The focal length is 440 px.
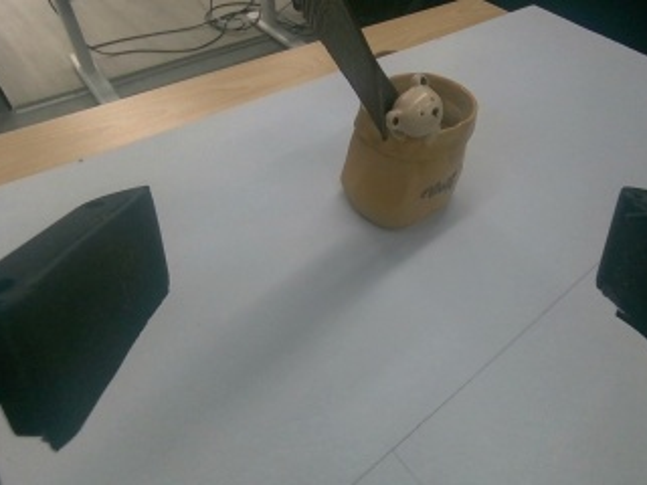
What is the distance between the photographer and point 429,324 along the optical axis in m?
0.257

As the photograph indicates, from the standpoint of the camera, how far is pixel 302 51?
51.2 cm

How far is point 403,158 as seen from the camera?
259mm

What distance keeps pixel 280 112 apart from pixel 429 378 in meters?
0.267

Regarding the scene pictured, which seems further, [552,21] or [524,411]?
[552,21]

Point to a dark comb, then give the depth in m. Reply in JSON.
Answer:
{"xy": [352, 53], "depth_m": 0.189}

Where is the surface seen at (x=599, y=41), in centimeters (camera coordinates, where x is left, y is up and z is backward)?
(-34.3, 25.1, -51.9)

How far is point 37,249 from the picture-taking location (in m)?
0.066

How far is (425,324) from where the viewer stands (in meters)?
0.257

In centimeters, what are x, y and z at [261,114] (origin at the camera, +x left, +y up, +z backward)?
(5.4, 11.3, -39.1)

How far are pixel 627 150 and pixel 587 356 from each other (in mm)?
234

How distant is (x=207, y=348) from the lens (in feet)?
0.801

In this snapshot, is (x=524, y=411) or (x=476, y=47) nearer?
(x=524, y=411)

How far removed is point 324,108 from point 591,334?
0.924ft

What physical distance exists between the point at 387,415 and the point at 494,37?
0.477 metres

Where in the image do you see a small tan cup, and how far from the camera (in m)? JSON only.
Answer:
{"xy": [409, 160], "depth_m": 0.259}

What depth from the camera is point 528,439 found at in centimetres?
21.4

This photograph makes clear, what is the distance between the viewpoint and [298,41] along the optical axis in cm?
174.8
